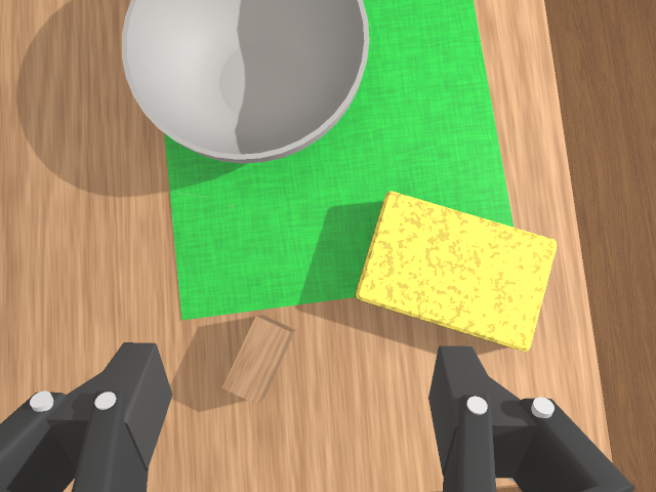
Horizontally, the point at (376, 175) is offset from the gripper to the right.
Relative to the gripper, the bowl at pixel (245, 71) is on the left.
The forward offset of the sponge at pixel (456, 271) from the gripper's fingertips along the gripper's pointing direction is 13.8 cm.
The Euclidean distance from the gripper fingertips to the block at pixel (258, 359) is 16.1 cm.
The lateral offset of the point at (366, 278) from the gripper fingertips is 2.9 cm to the right.
The gap between the jaw tips and the point at (217, 207) is about 21.5 cm.
